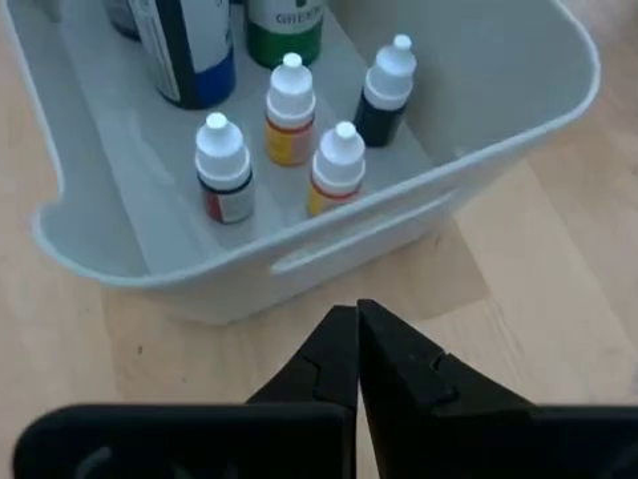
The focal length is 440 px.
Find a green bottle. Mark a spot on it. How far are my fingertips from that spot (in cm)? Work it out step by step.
Where the fingertips would meet: at (356, 316), depth ≈ 10.9 cm
Green bottle: at (283, 21), depth ≈ 17.0 cm
Forward = object depth − fingertip depth = 17.0 − 10.9 = 6.1 cm
Right of the fingertips ≈ -2.3 cm
Down from the fingertips ≈ -10.5 cm
Total distance = √(forward² + right² + down²) = √(6.1² + (-2.3)² + (-10.5)²) = 12.4 cm
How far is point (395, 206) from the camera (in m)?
0.112
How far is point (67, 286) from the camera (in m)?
0.154
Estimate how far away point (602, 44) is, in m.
0.229
